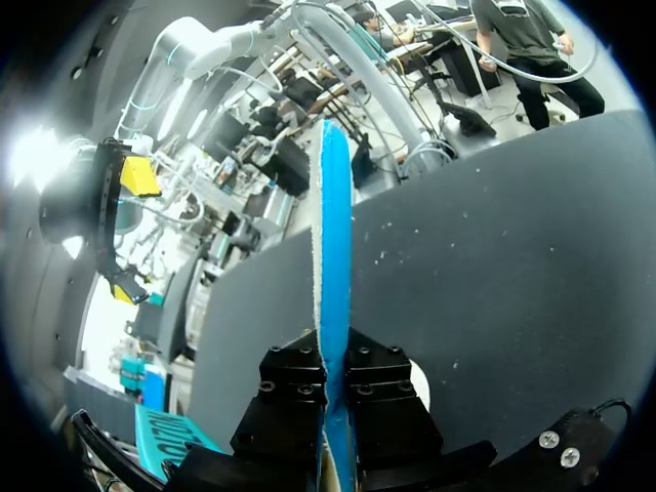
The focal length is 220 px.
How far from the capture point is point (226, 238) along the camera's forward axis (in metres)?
2.91

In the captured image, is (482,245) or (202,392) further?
(202,392)

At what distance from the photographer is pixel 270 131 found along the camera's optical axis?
10.747 ft

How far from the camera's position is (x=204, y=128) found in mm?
4152

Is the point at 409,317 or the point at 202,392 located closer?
the point at 409,317

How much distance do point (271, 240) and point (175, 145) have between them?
4.15m

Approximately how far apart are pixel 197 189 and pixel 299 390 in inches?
84.20

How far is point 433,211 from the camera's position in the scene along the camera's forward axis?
0.691 feet

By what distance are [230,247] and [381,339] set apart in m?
3.16

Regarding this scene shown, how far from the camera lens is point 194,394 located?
0.37 metres

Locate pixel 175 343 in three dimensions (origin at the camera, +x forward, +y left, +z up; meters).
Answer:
(0.837, 0.829, -0.482)

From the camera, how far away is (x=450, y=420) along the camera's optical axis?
0.11 meters

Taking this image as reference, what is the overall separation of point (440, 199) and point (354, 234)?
116 mm

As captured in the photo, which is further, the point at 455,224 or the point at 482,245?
the point at 455,224

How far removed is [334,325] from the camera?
0.08 m

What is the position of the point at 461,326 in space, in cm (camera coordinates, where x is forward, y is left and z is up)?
(14.1, -10.0, -5.8)

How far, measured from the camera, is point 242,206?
2.05 m

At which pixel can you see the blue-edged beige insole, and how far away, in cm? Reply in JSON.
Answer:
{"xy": [332, 257], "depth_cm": 7.3}
